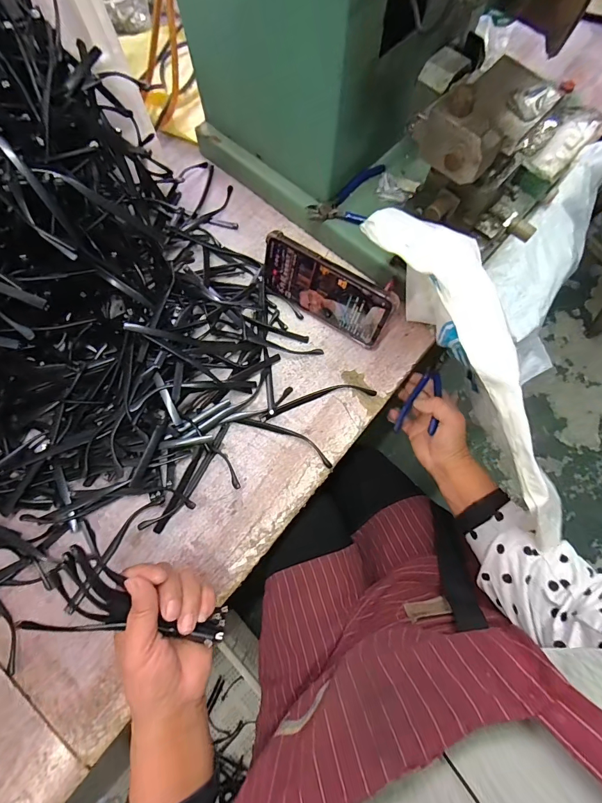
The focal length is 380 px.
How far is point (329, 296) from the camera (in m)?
0.442
